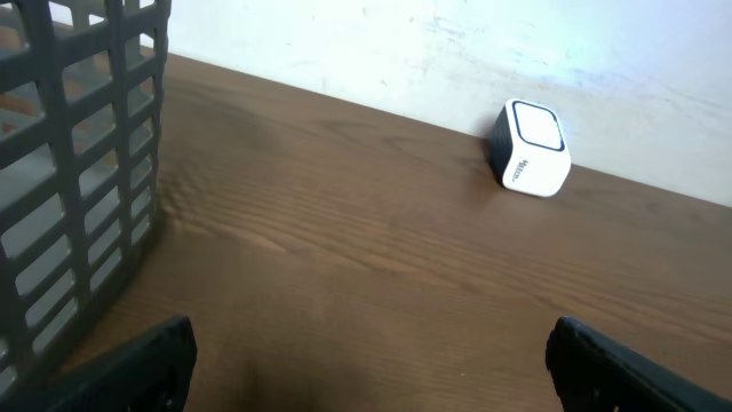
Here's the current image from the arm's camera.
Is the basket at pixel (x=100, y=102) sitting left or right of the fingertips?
Left
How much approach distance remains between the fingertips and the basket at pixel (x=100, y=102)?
7.8 cm
